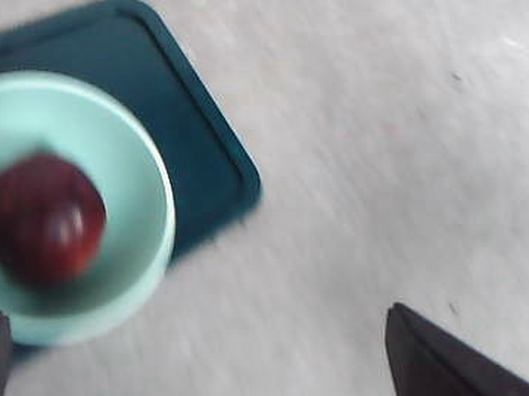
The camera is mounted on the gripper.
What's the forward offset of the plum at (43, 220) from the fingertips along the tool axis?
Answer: About 16.8 cm
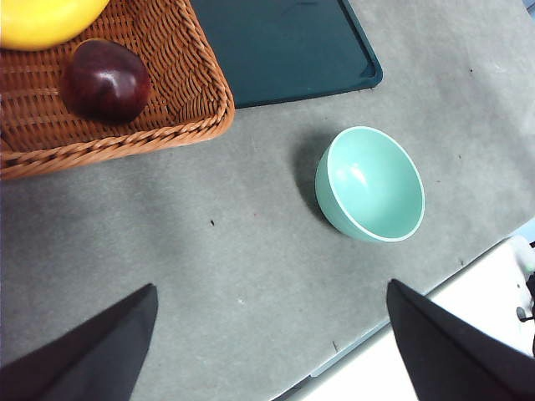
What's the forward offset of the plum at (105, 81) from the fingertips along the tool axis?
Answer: About 16.9 cm
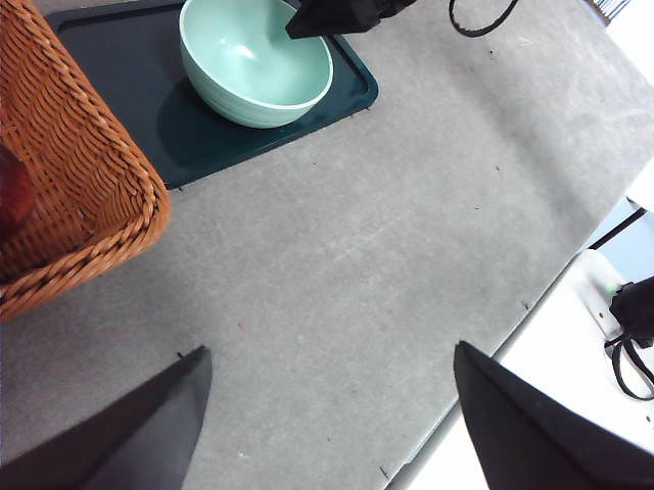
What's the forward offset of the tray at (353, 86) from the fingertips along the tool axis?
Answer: About 39.0 cm
